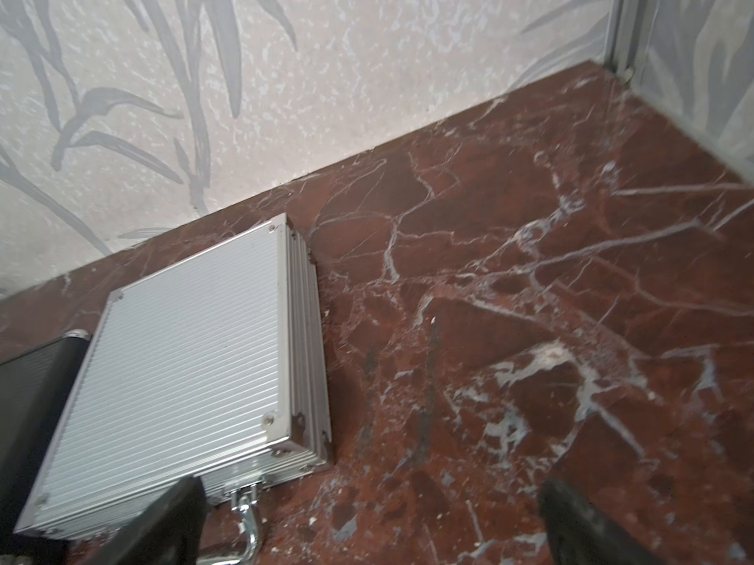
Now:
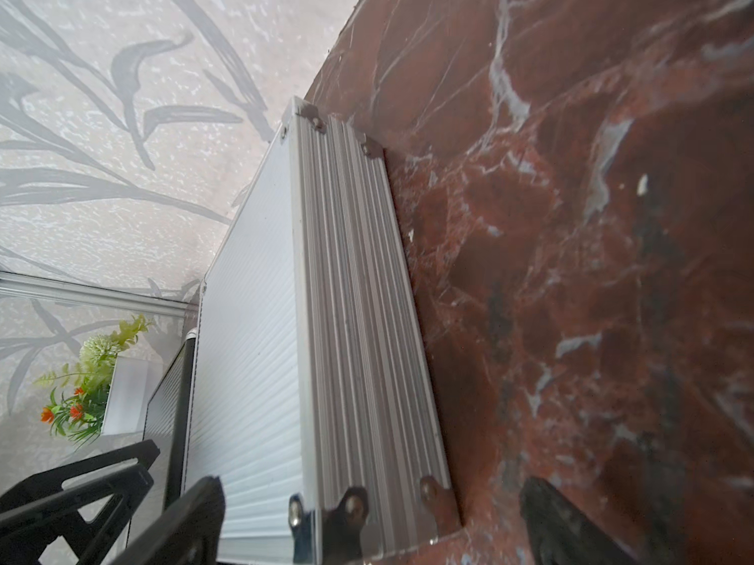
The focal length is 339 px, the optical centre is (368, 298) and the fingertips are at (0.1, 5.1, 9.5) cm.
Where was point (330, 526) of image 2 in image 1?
[293, 423]
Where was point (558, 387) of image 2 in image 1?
[393, 391]
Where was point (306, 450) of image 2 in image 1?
[282, 390]
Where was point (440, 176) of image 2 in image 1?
[350, 289]
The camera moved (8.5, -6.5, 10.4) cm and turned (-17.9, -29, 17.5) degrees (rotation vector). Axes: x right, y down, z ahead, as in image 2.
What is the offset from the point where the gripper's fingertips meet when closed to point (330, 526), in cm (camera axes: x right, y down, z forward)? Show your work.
Same point in image 1: (293, 423)
Lens distortion: small
With the camera's turn undone = (293, 423) rotated by (17.9, 29, -17.5) degrees = (491, 303)
Shift in y = 303 - 526 = -223 px
Pixels from centre = 303 - 298 = 5 px
Depth = (focal length * move down - pixels from centre * move ahead) / shift = (339 * (-6.5) - 5 * 10.4) / (-223) = (-2203.5 - 52) / (-223) = -2255.5 / (-223) = 10.1 cm
Right of the camera ~ -1.1 cm
Down from the camera ~ 6.3 cm
From the fingertips = (right, down, depth) - fingertips = (-1.1, 6.3, 10.1) - (0.1, 5.1, 9.5) = (-1.2, 1.2, 0.6) cm
Between the fingers? maybe
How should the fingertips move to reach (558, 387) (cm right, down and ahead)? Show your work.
Same point in image 1: (393, 391)
Lens distortion: small
With the camera's turn undone = (393, 391) rotated by (17.9, 29, -17.5) degrees = (600, 246)
Shift in y = 246 - 387 = -141 px
Pixels from centre = 246 - 298 = -52 px
Depth = (focal length * move down - pixels from centre * move ahead) / shift = (339 * (-6.5) - (-52) * 10.4) / (-141) = (-2203.5 - (-540.8)) / (-141) = -1662.7 / (-141) = 11.8 cm
Right of the camera ~ 6.6 cm
Down from the camera ~ 2.9 cm
From the fingertips = (right, down, depth) - fingertips = (6.6, 2.9, 11.8) - (0.1, 5.1, 9.5) = (6.5, -2.2, 2.3) cm
Between the fingers? no
